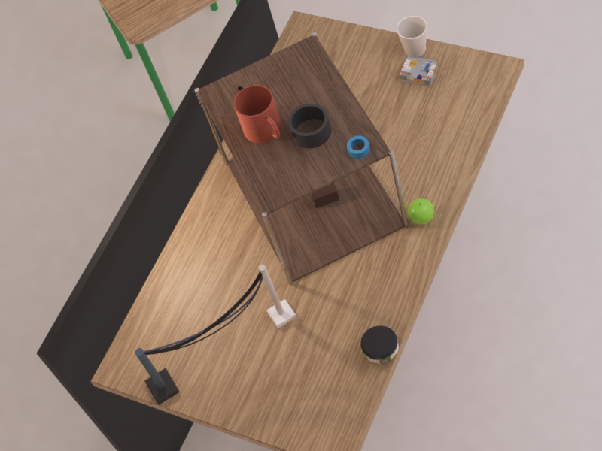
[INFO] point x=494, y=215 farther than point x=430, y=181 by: 0.9 m
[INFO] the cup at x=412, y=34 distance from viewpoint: 3.2 m
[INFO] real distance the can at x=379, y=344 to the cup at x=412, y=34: 0.9 m
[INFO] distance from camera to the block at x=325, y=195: 3.0 m
